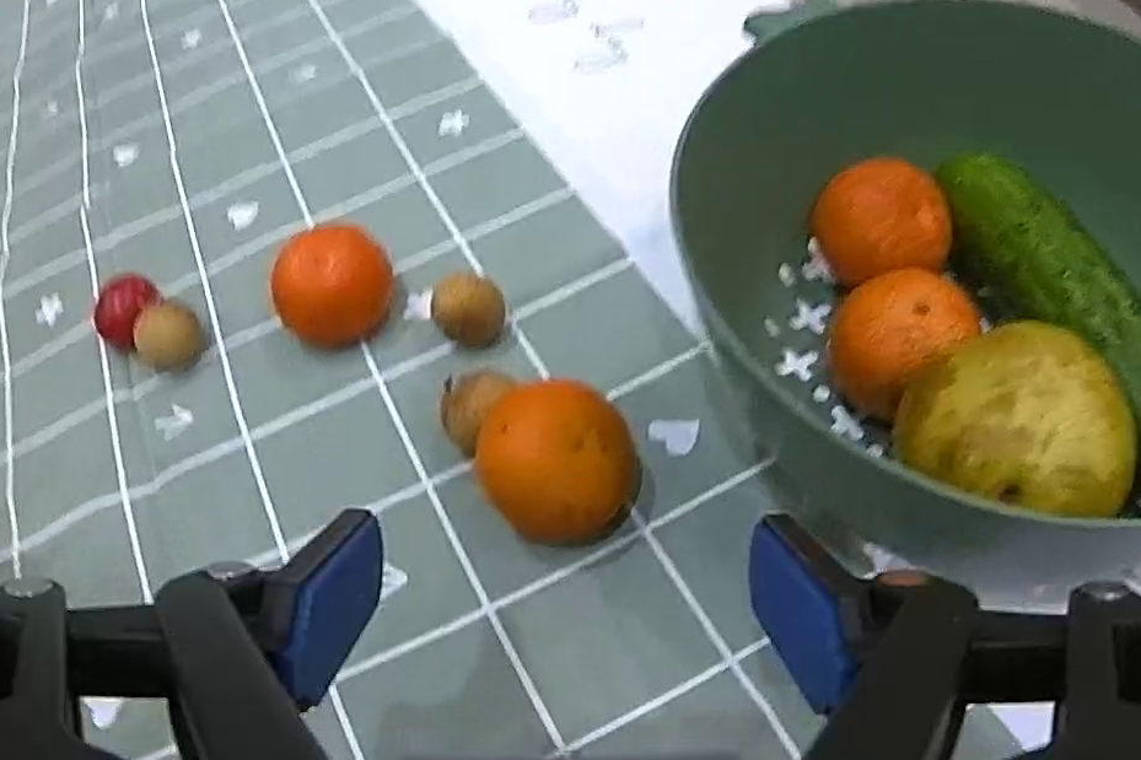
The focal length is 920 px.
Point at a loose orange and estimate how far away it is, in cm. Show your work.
Pixel: (559, 463)
Edges: (498, 401), (616, 518)
Size in pixels = sqrt((616 - 498)**2 + (518 - 401)**2) = 166 px
Physical size ~ 4.4 cm
Distance = focal length * physical size / size in pixels = 920 * 4.4 / 166 = 24.4 cm
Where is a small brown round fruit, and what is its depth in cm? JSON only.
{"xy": [467, 408], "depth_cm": 26.3}
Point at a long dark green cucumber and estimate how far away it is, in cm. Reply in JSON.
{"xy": [1075, 285], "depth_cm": 23.4}
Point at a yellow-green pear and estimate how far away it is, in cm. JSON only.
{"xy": [1013, 420], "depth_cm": 18.6}
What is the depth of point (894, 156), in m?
0.295
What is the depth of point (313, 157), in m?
0.389
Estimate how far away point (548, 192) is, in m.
0.353
